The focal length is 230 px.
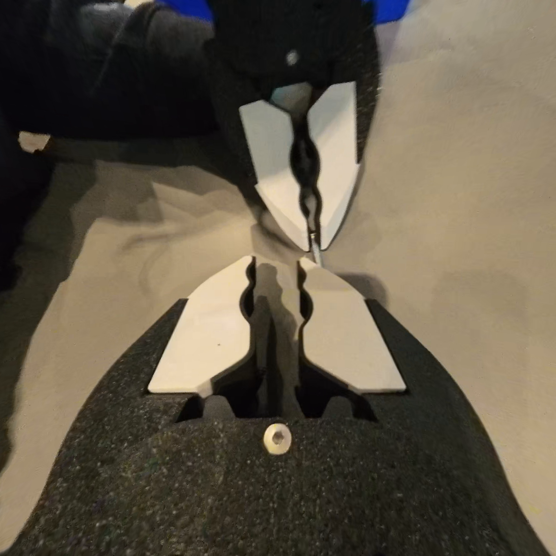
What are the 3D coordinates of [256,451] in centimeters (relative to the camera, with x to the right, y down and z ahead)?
(-0.4, 3.5, 4.7)

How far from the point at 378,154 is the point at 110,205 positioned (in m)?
0.234

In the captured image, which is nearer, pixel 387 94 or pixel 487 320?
pixel 487 320

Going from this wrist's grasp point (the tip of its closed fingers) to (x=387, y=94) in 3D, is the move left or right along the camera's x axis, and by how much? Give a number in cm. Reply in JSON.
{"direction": "right", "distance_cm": 11.1}

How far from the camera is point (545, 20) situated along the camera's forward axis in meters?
0.273

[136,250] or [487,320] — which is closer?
[487,320]

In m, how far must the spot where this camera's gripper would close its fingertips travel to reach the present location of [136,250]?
0.113

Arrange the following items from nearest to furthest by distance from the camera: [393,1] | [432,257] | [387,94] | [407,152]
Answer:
1. [432,257]
2. [407,152]
3. [387,94]
4. [393,1]

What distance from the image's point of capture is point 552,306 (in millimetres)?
146

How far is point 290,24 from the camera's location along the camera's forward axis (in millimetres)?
115

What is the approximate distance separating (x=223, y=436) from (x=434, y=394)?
0.053 meters

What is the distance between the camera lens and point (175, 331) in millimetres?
78

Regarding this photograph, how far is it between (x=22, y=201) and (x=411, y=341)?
0.285m

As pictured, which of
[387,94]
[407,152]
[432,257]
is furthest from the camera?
[387,94]

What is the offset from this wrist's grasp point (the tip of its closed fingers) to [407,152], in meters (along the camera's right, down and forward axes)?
(0.113, -0.100, 0.061)

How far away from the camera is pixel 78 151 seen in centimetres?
22.4

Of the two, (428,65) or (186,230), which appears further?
(428,65)

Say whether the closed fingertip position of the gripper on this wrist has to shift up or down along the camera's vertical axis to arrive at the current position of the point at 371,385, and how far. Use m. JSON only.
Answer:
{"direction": "down", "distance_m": 0.039}

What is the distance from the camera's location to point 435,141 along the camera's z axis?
20.7cm

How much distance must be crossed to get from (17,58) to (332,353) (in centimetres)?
30.5

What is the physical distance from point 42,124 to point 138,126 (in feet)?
0.284

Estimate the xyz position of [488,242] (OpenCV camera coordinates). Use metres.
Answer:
(0.150, -0.025, 0.166)

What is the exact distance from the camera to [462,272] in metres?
0.158

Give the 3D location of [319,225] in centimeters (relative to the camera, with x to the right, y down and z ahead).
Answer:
(2.7, -3.4, 15.1)

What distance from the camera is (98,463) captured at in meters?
0.048

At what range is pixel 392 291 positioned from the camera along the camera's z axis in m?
0.155

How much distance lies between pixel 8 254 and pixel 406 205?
30.8cm
